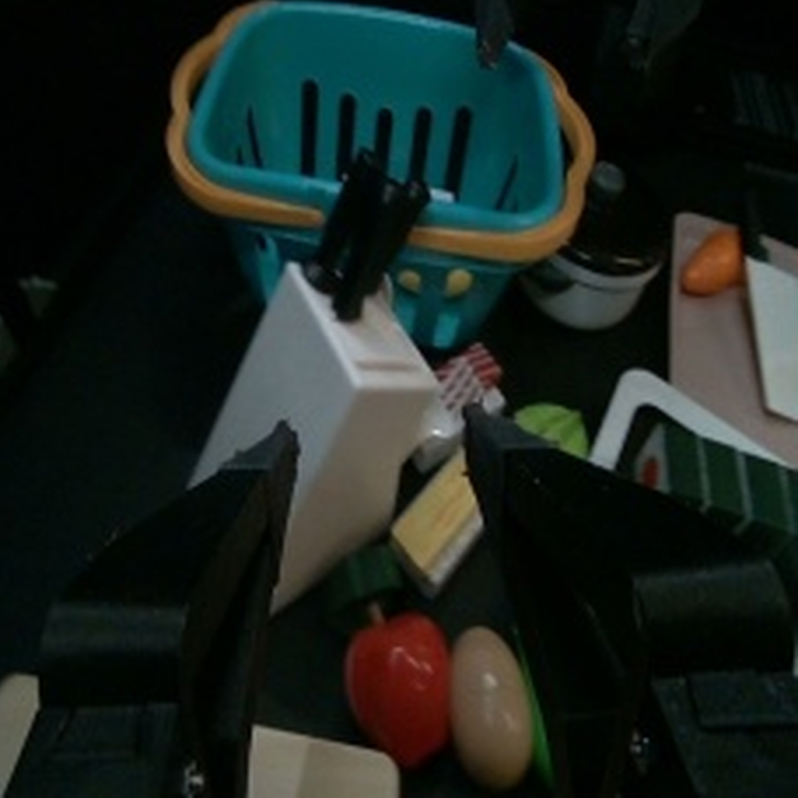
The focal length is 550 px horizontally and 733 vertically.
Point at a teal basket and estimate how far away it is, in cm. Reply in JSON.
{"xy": [288, 96], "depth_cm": 44.9}
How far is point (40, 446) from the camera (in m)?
0.359
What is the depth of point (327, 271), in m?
0.271
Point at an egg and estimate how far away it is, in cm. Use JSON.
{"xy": [491, 722], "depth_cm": 25.9}
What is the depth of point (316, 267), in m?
0.270
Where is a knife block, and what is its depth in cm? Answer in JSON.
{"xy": [358, 393], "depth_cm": 24.4}
